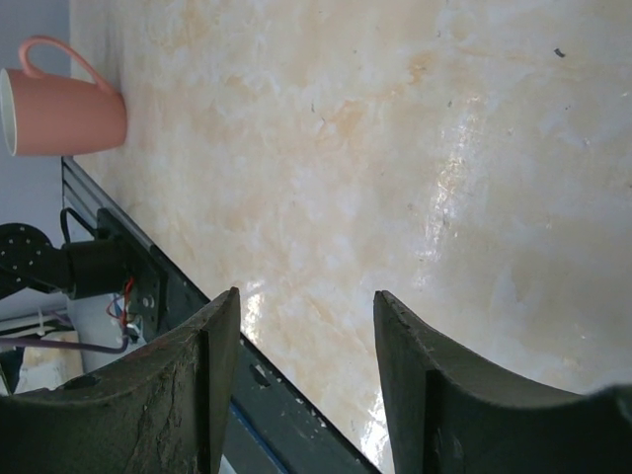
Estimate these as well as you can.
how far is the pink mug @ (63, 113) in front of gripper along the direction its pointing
roughly 0.277 m
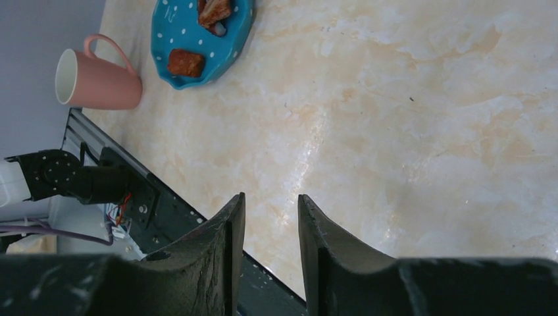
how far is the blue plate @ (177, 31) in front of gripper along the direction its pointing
roughly 0.335 m
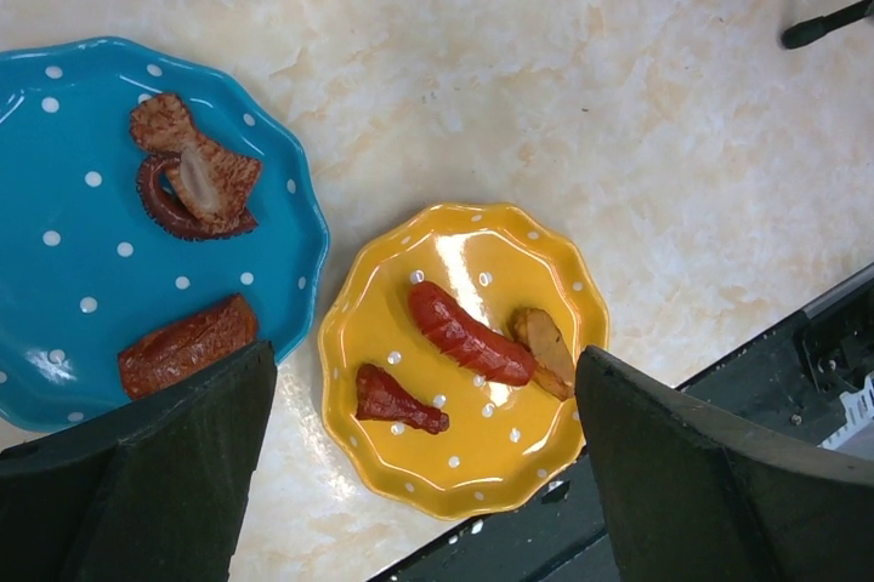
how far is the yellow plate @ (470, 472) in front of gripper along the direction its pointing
roughly 0.048 m
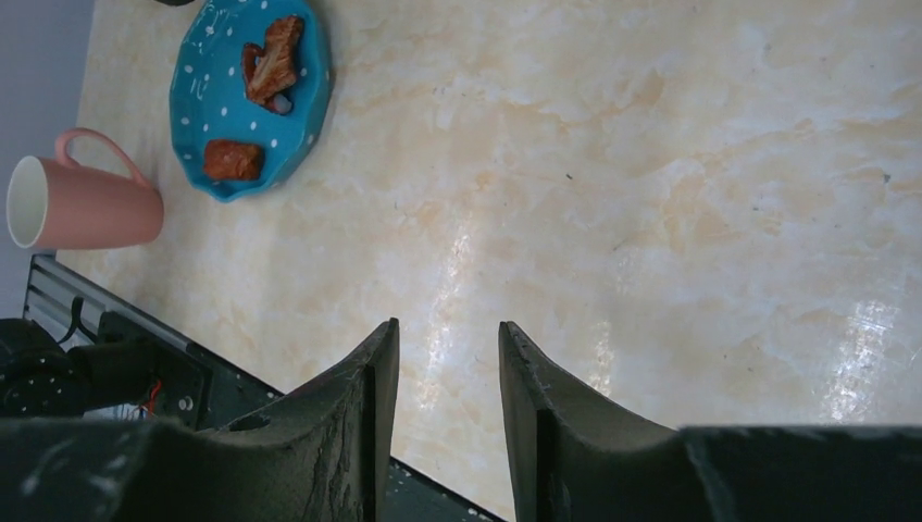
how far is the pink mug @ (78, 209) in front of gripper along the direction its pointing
roughly 0.226 m
